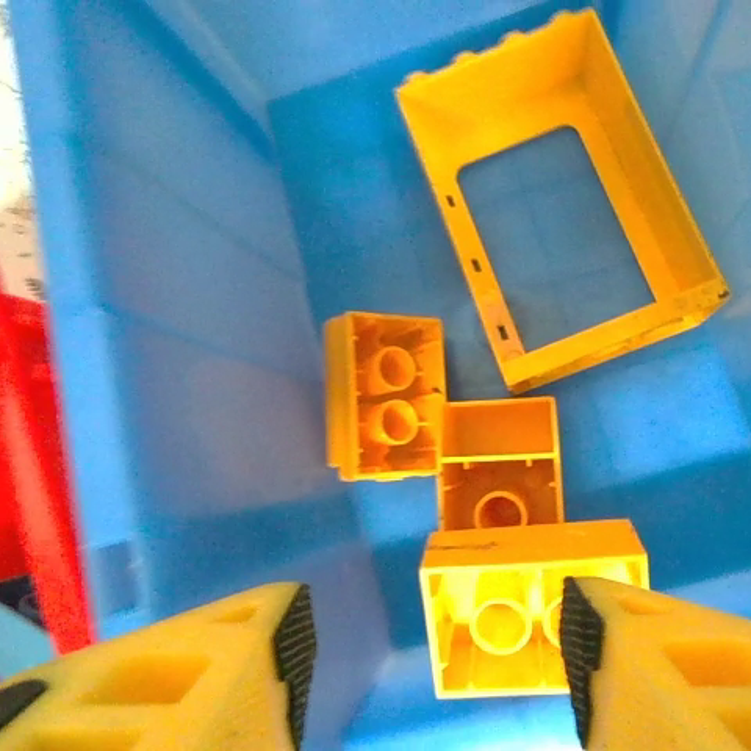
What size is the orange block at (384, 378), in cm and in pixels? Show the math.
True size ≈ 4.8 cm
Edge pixels: (383, 315), (388, 480)
Size in pixels = √((388 − 383)² + (480 − 315)²) = 165 px
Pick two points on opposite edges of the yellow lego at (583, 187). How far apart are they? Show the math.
True size ≈ 6.7 cm
Edge pixels: (452, 241), (661, 156)
Size in pixels = √((661 − 452)² + (241 − 156)²) = 226 px
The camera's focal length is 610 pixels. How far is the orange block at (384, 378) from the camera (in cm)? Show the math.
Depth = focal length × true size ÷ size in pixels = 610 × 4.8 ÷ 165 = 17.7 cm
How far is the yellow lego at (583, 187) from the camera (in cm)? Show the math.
Depth = focal length × true size ÷ size in pixels = 610 × 6.7 ÷ 226 = 18.1 cm
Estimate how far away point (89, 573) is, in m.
0.100
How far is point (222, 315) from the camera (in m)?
0.150
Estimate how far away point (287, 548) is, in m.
0.146
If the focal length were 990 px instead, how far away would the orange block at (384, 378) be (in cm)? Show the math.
Depth = focal length × true size ÷ size in pixels = 990 × 4.8 ÷ 165 = 28.8 cm
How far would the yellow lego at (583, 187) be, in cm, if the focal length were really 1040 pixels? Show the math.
Depth = focal length × true size ÷ size in pixels = 1040 × 6.7 ÷ 226 = 30.8 cm
